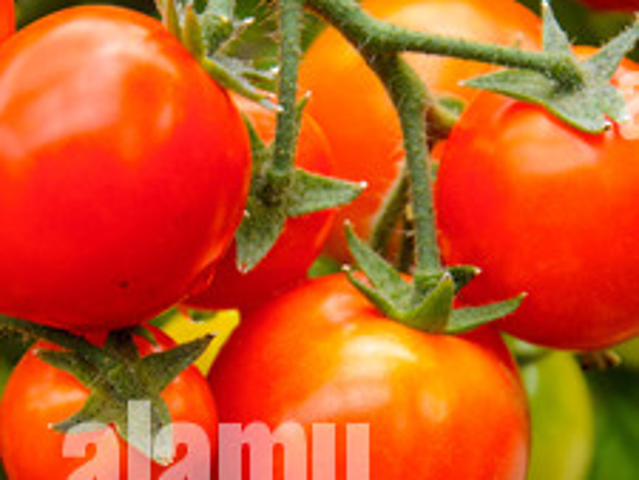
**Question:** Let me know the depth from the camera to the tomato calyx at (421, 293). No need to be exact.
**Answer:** roughly 0.21 metres

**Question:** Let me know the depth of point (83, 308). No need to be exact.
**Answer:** roughly 0.19 metres

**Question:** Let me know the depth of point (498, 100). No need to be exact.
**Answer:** roughly 0.21 metres

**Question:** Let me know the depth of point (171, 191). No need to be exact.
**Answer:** roughly 0.19 metres

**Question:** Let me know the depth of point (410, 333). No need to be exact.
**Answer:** roughly 0.21 metres

